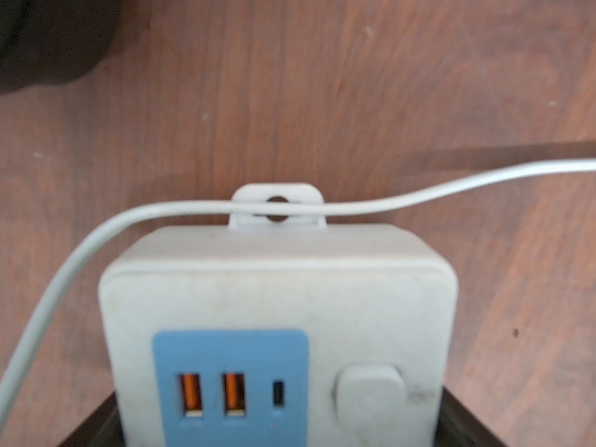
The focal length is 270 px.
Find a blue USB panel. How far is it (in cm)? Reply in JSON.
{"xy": [231, 353], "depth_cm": 6.2}
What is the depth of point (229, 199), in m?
0.08
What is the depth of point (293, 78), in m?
0.07
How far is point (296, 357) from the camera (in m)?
0.06
